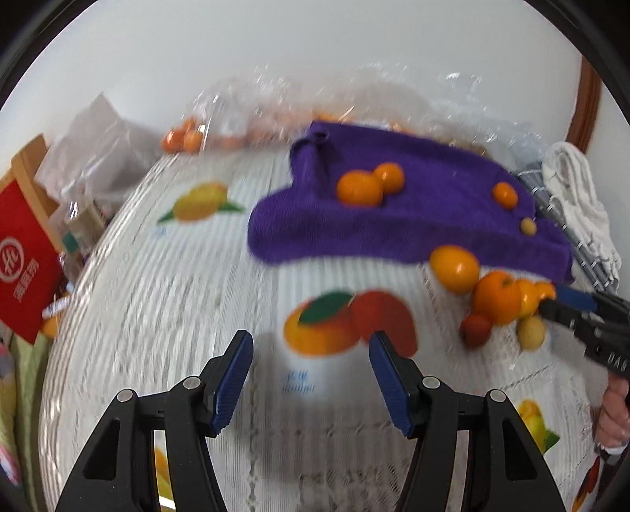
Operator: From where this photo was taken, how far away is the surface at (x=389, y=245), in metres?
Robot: 0.167 m
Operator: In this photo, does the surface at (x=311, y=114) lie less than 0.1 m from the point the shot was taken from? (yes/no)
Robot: No
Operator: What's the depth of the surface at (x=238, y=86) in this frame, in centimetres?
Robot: 24.7 cm
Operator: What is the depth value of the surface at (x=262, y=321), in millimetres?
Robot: 142 mm
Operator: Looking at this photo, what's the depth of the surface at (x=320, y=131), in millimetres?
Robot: 232 mm
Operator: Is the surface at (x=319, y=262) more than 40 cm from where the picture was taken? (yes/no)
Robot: No
